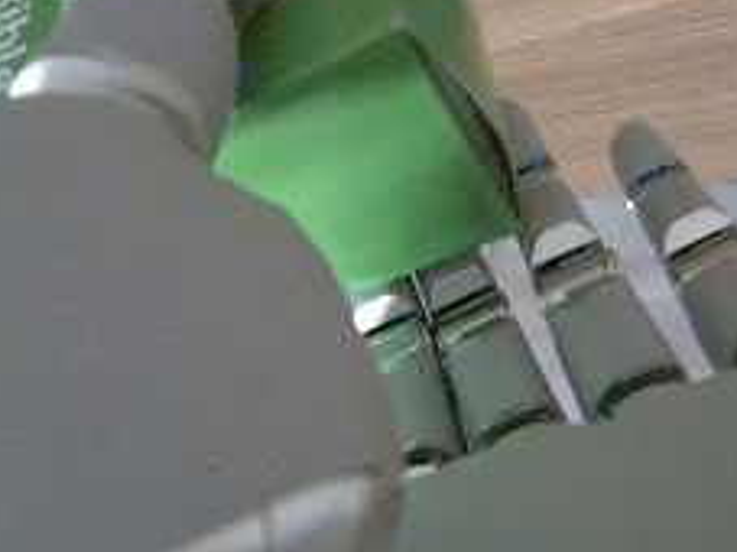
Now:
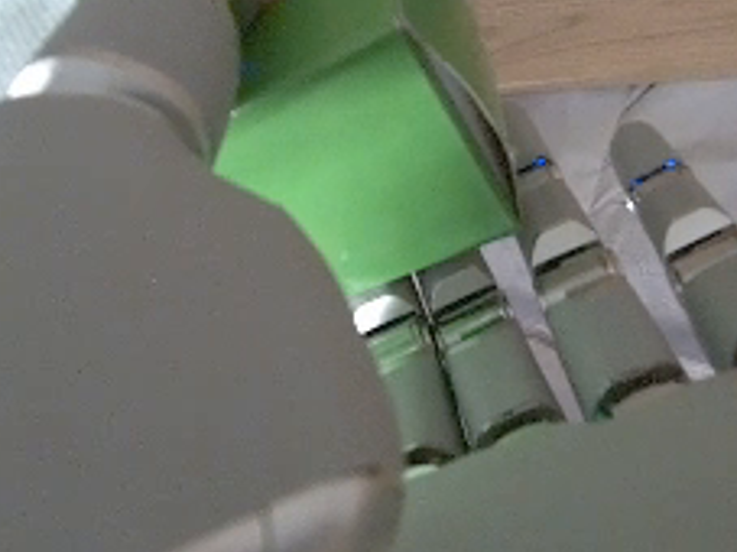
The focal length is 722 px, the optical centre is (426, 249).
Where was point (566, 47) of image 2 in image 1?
hidden
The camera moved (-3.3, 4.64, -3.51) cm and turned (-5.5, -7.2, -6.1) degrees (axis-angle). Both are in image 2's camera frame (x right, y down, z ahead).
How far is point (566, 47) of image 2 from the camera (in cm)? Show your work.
Same point in image 1: hidden, so can't triangulate
Depth ≈ 55.5 cm
